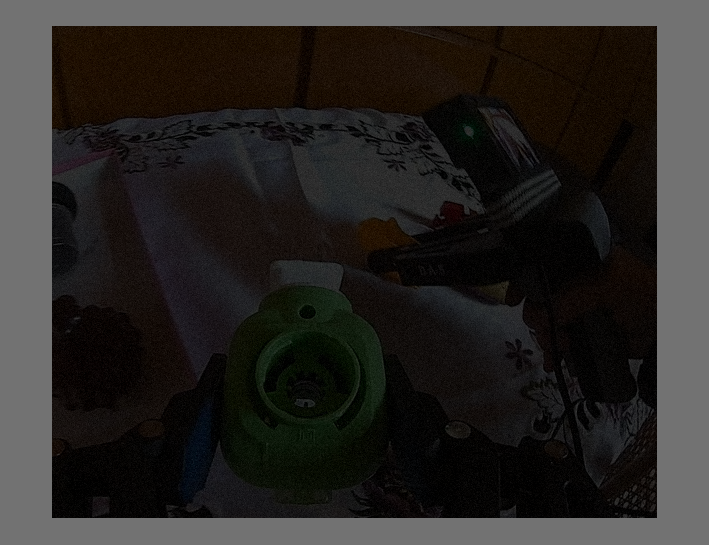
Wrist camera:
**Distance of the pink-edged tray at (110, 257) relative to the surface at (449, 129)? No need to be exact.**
24 cm

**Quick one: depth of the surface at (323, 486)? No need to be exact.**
8 cm

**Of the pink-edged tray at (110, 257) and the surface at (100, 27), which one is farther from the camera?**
the surface at (100, 27)

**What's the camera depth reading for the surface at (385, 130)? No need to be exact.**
46 cm

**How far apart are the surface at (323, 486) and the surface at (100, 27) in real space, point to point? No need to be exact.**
54 cm

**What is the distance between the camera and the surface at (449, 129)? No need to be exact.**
17 cm

